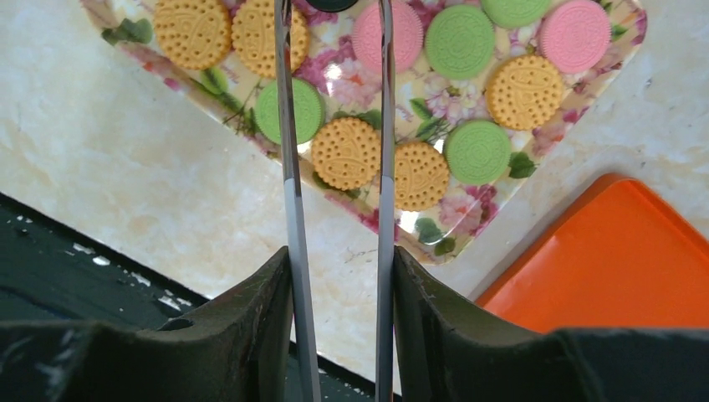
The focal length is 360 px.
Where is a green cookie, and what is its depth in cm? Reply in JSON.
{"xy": [478, 148], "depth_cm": 24.4}
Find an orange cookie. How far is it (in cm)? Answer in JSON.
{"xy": [193, 28], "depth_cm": 22.1}
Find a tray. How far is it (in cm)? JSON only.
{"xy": [439, 102], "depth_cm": 24.3}
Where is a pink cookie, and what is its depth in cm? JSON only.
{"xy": [574, 35], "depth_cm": 22.7}
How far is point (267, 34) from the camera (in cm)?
22.1
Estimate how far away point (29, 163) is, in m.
0.257
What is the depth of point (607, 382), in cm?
3.1
